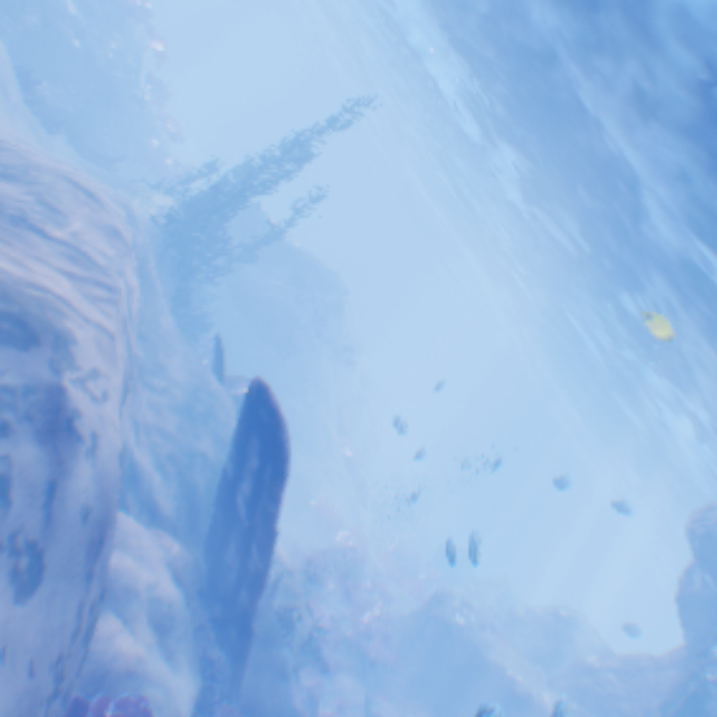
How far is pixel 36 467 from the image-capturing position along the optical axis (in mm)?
7098

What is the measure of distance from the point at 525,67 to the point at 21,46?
1688cm

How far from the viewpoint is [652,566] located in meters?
83.2

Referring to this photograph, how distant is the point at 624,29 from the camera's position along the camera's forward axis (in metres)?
14.4

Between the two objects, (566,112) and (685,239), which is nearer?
(685,239)

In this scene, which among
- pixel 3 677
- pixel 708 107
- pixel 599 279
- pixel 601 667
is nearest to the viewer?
pixel 3 677

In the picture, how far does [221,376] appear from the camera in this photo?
18.9 meters

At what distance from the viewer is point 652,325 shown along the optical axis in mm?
12118

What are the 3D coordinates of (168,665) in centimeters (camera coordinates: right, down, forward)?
(-237, 378, 1189)

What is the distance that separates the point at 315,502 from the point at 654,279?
14.8 metres

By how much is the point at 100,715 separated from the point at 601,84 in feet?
48.4

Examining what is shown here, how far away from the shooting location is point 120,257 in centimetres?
1178

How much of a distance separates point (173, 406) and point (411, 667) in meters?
14.3

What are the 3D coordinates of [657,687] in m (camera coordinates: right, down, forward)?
(7.83, 8.19, 22.34)

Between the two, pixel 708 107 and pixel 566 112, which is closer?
pixel 708 107

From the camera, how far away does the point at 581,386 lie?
5000cm

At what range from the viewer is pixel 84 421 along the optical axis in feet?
25.9

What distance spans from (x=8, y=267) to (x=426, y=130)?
36.3 metres

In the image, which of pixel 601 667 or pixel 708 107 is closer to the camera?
pixel 708 107

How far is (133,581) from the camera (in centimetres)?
1195

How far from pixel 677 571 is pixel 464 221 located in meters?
31.0

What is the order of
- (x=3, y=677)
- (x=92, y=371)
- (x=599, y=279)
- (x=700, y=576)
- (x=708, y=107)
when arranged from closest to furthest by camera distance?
(x=3, y=677), (x=92, y=371), (x=708, y=107), (x=700, y=576), (x=599, y=279)

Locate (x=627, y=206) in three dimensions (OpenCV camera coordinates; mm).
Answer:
(7344, -4168, 21075)
